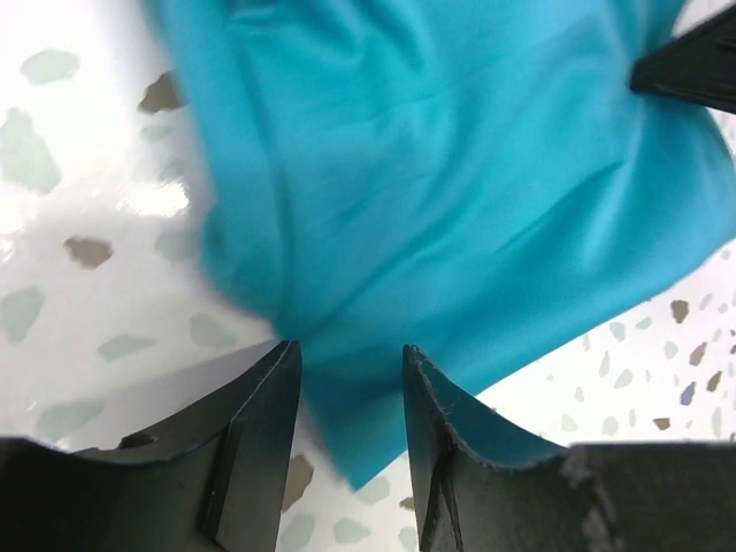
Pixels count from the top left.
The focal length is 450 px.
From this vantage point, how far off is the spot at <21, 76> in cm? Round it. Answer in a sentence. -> Relative to the camera, the spot at <21, 76> sits at a depth of 12 cm.
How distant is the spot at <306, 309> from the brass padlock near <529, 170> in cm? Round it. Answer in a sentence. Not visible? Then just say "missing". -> missing
